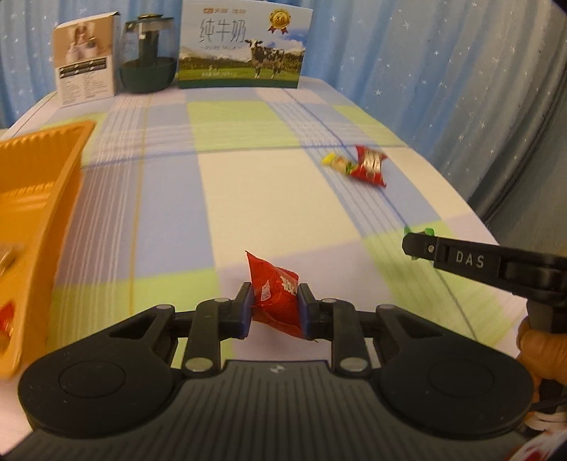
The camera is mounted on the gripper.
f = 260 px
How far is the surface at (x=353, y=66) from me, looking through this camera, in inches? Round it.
~27in.
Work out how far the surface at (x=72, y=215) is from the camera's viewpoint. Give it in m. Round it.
~0.21m.
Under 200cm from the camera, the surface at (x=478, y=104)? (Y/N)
Y.
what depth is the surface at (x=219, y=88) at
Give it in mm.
~497mm.
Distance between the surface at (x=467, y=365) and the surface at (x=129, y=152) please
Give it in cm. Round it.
~37cm.
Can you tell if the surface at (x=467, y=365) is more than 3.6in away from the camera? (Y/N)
N.
